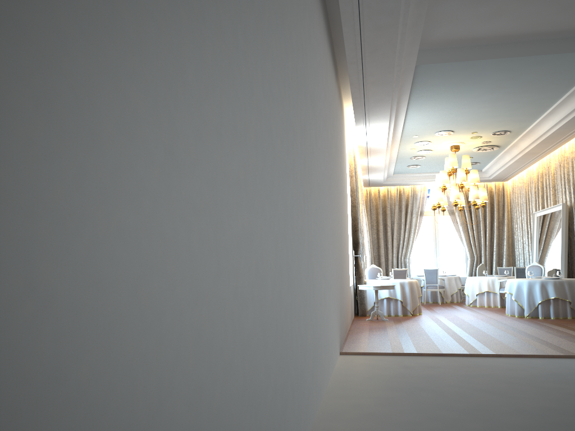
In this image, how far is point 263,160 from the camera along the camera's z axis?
7.74ft

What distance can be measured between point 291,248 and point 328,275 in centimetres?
256

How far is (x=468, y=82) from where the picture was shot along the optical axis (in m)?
8.63

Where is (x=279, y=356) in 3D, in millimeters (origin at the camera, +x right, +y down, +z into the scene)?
(-40, 738, 2612)

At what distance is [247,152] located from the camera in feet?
6.76

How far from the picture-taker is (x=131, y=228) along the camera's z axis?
1052 mm

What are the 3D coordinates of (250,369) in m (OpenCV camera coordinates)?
(-0.15, 0.62, 1.99)

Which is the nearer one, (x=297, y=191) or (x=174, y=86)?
(x=174, y=86)

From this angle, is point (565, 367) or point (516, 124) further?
point (516, 124)

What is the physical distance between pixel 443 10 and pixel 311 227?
425 cm

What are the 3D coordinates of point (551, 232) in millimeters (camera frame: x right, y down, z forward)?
(6767, 439, 12754)

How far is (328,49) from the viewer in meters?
6.63

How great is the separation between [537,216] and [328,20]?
32.8ft

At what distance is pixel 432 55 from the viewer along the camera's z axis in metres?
7.84

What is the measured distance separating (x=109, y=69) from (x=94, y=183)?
0.24 m

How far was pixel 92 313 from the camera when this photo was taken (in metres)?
0.90

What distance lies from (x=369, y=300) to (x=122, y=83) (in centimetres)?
1138

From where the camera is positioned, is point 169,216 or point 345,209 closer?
point 169,216

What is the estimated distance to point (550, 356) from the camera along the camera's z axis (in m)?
6.39

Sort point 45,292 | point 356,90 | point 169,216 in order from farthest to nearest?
point 356,90, point 169,216, point 45,292

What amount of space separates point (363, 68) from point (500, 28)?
80.5 inches

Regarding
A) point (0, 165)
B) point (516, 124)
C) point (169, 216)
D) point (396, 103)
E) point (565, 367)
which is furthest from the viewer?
point (516, 124)

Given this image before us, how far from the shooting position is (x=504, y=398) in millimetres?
4480
